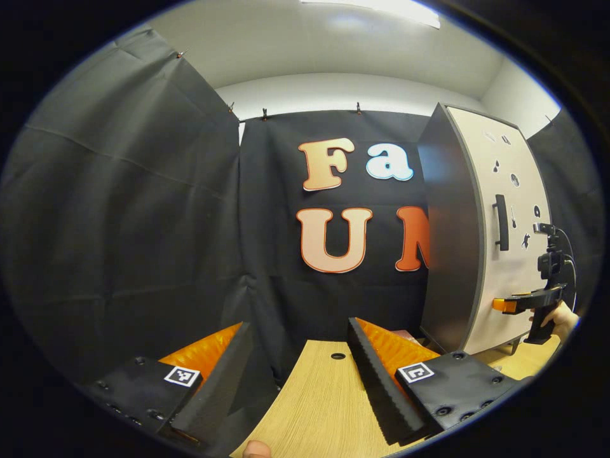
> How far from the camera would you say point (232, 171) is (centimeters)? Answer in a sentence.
In this image, the depth of point (232, 171) is roughly 94.9 centimeters.
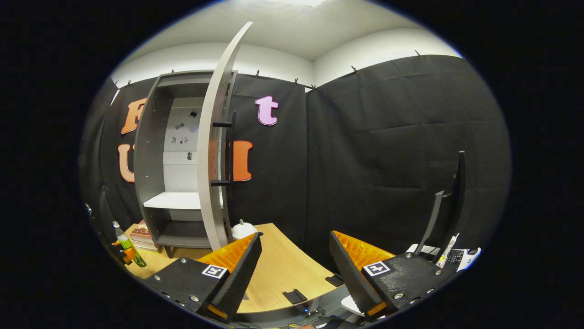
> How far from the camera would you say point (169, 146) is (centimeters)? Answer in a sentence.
In this image, the depth of point (169, 146) is roughly 58.9 centimeters.
